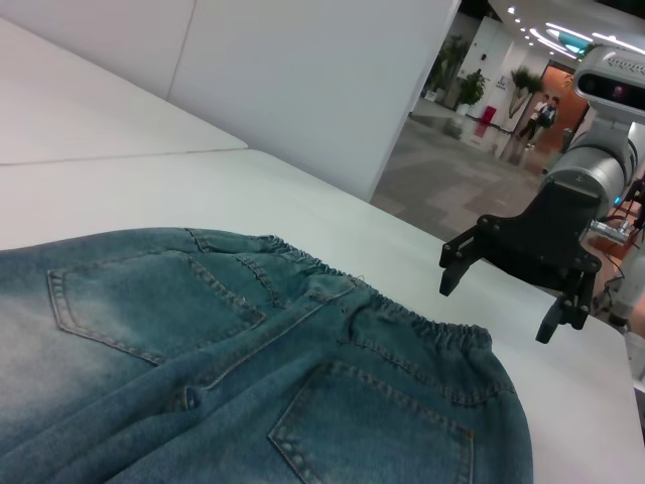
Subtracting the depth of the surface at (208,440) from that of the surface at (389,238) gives 46.2 centimeters.
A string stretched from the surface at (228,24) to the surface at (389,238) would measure 45.0 centimeters.
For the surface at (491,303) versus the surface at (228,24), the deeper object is the surface at (228,24).
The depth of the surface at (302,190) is 82.5 centimeters.
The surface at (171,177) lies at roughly 67.4 centimeters from the camera.
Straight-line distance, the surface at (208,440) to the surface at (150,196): 34.5 centimeters.
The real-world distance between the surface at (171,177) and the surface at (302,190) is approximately 20.6 centimeters.
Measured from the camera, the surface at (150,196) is 60.1 centimeters away.
